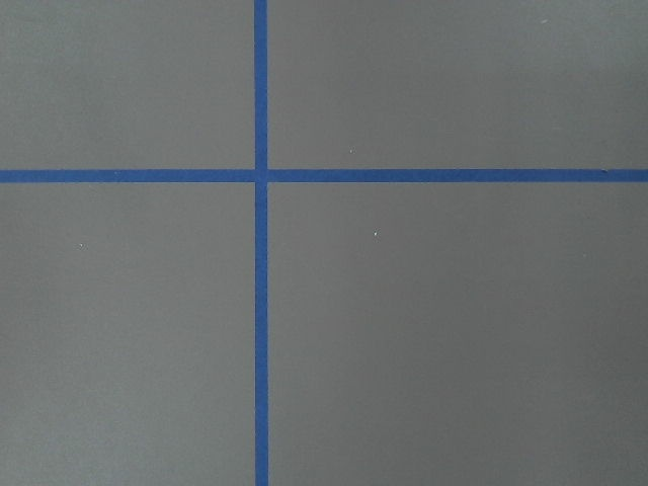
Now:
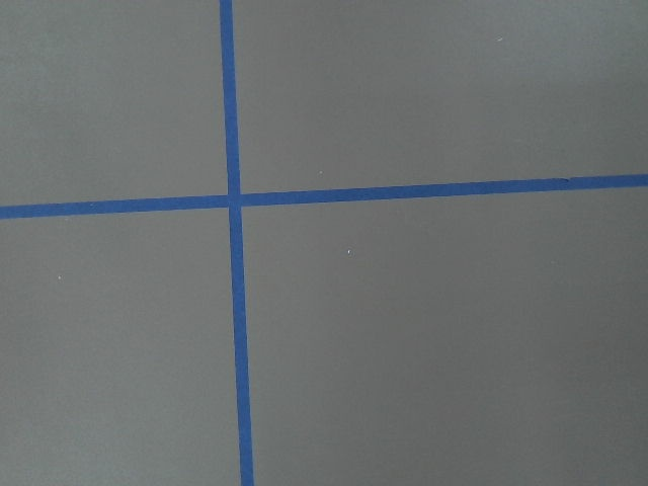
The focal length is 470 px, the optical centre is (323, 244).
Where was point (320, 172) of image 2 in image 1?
[350, 151]
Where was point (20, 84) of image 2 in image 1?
[47, 45]
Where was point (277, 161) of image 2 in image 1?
[307, 137]
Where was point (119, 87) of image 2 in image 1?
[148, 53]
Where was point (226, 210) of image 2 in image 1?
[252, 185]
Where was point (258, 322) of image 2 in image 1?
[280, 300]
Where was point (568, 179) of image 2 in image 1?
[606, 171]
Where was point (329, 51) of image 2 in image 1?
[366, 24]
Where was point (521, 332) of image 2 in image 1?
[547, 325]
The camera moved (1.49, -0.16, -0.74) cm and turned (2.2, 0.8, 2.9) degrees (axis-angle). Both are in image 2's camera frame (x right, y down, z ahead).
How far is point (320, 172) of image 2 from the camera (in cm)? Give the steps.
In image 1: (350, 151)
Lens distortion: small
Without the rotation = (350, 151) rotated by (-2.2, -0.8, -2.9) degrees = (339, 169)
Disparity in x = 339 - 320 = 19 px
Pixels from centre = 339 - 323 = 16 px
Depth = (focal length * move right - pixels from centre * move ahead) / disparity = (470 * 1.49 - 16 * (-0.74)) / 19 = (700.3 - (-11.84)) / 19 = 712.14 / 19 = 37.5 cm
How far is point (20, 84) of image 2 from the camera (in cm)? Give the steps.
In image 1: (47, 45)
Lens distortion: small
Without the rotation = (47, 45) rotated by (-2.2, -0.8, -2.9) degrees = (33, 79)
Disparity in x = 33 - 20 = 13 px
Pixels from centre = 33 - 323 = -290 px
Depth = (focal length * move right - pixels from centre * move ahead) / disparity = (470 * 1.49 - (-290) * (-0.74)) / 13 = (700.3 - 214.6) / 13 = 485.7 / 13 = 37.4 cm
